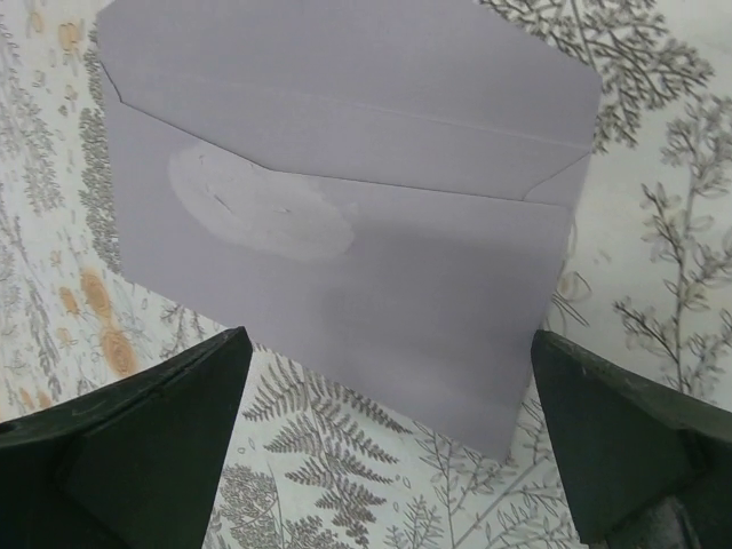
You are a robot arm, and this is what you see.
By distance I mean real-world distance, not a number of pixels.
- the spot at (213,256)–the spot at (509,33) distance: 16cm.
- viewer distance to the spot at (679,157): 11cm.
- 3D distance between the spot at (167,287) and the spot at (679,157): 23cm.
